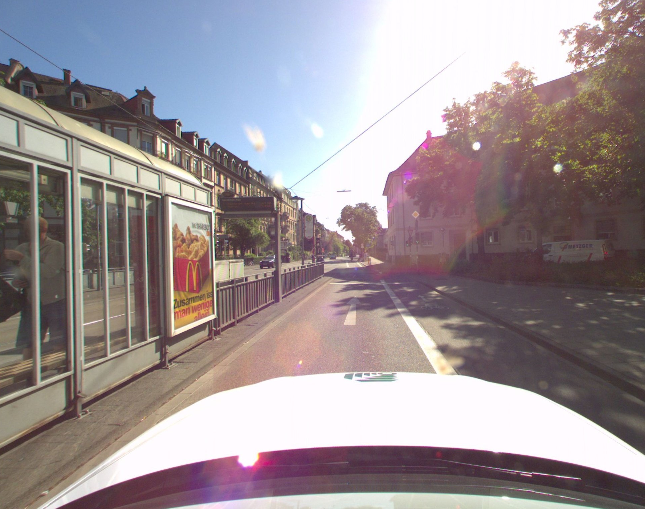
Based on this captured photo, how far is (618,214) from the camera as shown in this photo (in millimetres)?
22591

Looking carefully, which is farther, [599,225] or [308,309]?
[599,225]

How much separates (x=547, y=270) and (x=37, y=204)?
13.0 metres

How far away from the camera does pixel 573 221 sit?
25.2 metres

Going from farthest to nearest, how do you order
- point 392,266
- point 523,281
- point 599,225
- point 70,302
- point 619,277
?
point 392,266, point 599,225, point 523,281, point 619,277, point 70,302

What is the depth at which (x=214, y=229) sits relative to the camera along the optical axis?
233 inches

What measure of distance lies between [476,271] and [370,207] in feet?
204

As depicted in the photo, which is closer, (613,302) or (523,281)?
(613,302)

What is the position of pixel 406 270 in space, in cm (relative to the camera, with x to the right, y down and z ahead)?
(773, 144, 2863)

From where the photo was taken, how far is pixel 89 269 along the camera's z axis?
11.6 ft

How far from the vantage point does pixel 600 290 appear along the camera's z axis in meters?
8.54

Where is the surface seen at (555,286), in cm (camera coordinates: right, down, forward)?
(790, 108, 998)

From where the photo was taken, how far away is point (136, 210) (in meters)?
4.21

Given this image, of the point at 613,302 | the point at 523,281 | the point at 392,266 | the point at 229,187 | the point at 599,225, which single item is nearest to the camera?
the point at 613,302

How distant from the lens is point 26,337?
3930 millimetres

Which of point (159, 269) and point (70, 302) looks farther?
point (159, 269)

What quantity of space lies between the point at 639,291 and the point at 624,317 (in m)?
3.38

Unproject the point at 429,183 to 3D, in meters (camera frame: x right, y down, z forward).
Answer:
(10.06, -6.51, 28.80)

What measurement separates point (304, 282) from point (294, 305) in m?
4.53

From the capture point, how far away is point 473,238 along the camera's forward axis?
31.4m

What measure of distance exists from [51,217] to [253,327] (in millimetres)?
4128

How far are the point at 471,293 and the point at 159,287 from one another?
9264 millimetres

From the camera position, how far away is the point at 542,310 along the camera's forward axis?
686cm
